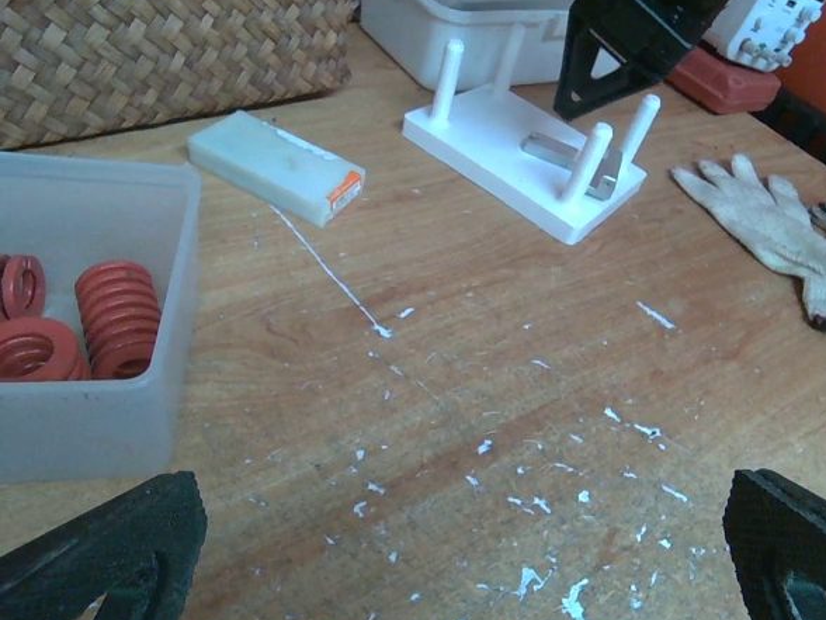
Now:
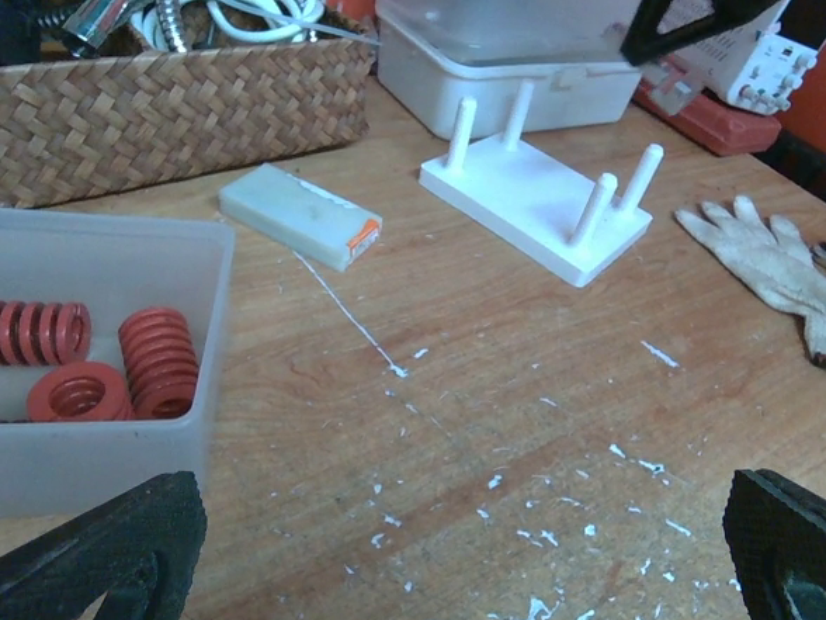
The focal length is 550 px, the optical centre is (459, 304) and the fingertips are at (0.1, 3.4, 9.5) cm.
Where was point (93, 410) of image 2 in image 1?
[40, 370]
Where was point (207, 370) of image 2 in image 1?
[167, 327]
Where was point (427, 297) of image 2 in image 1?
[413, 254]
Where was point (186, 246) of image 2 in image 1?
[146, 192]
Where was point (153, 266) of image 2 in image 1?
[111, 215]
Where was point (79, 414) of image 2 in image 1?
[25, 374]
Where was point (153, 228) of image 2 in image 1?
[110, 172]
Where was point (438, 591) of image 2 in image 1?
[425, 561]
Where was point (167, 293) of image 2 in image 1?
[129, 245]
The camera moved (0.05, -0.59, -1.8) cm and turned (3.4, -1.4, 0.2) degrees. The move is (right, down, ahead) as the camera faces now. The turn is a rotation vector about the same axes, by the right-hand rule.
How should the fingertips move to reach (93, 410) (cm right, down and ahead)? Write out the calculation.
Same point in image 1: (40, 370)
Lens distortion: small
With the camera's turn undone = (40, 370) rotated by (-3.4, 1.4, -0.2) degrees = (58, 403)
Disparity in x = 58 - 93 = -35 px
Pixels from centre = 58 - 459 = -401 px
Depth = (focal length * move right - pixels from centre * move ahead) / disparity = (550 * 0.05 - (-401) * (-1.8)) / (-35) = (27.5 - 721.8) / (-35) = -694.3 / (-35) = 19.8 cm
Right of the camera ≈ -13.4 cm
Down from the camera ≈ 3.9 cm
Offset = (right, down, depth) - fingertips = (-13.4, 3.9, 19.8) - (0.1, 3.4, 9.5) = (-13.5, 0.5, 10.3) cm
Between the fingers? no
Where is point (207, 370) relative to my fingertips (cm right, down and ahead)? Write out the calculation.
Same point in image 1: (167, 327)
Lens distortion: small
With the camera's turn undone = (167, 327) rotated by (-3.4, 1.4, -0.2) degrees = (183, 360)
Disparity in x = 183 - 207 = -24 px
Pixels from centre = 183 - 459 = -276 px
Depth = (focal length * move right - pixels from centre * move ahead) / disparity = (550 * 0.05 - (-276) * (-1.8)) / (-24) = (27.5 - 496.8) / (-24) = -469.3 / (-24) = 19.6 cm
Right of the camera = (x - centre x) * depth / focal length = (207 - 459) * 19.6 / 550 = -9.0 cm
Down from the camera = (y - centre y) * depth / focal length = (370 - 304) * 19.6 / 550 = 2.4 cm
Offset = (right, down, depth) - fingertips = (-9.0, 2.4, 19.6) - (0.1, 3.4, 9.5) = (-9.1, -1.0, 10.1) cm
Between the fingers? no
